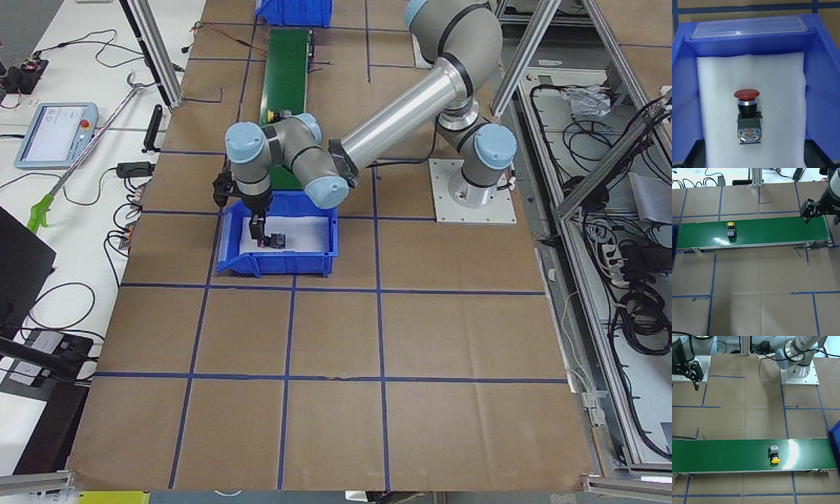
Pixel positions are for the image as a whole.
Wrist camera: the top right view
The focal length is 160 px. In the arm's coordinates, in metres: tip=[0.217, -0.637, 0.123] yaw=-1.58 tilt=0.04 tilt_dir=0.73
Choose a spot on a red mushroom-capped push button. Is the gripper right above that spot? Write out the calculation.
Red mushroom-capped push button: at (748, 117)
Going straight down, the gripper lands at: (753, 119)
Offset right in the picture ≈ -0.009 m
Offset up in the picture ≈ 0.002 m
Picture right, in the arm's axes = (cos(yaw), sin(yaw)) = (cos(-1.58), sin(-1.58)) = (-0.009, -1.000)
Picture up, in the arm's axes = (-sin(yaw), cos(yaw)) = (1.000, -0.009)
Move = offset right * picture right + offset up * picture up = -0.009 * (-0.009, -1.000) + 0.002 * (1.000, -0.009) = (0.002, 0.009) m
New position = tip + move = (0.217, -0.637) + (0.002, 0.009) = (0.219, -0.628) m
Length of the move = sqrt(0.002^2 + 0.009^2) = 0.009 m
Lined up (within 0.02 m)? 0.009 < 0.02, so yes
